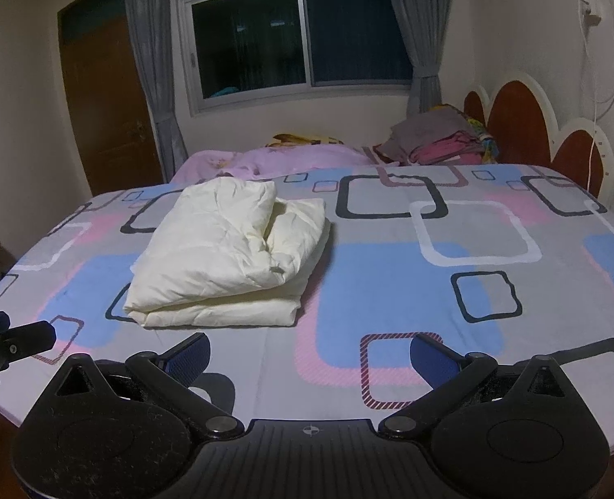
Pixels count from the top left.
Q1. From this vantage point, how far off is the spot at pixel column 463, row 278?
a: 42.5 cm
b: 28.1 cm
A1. a

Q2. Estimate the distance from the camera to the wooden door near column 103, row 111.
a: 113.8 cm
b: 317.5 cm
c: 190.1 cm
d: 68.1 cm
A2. c

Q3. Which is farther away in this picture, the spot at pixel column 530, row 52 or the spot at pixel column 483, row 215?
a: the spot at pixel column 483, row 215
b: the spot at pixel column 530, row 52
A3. b

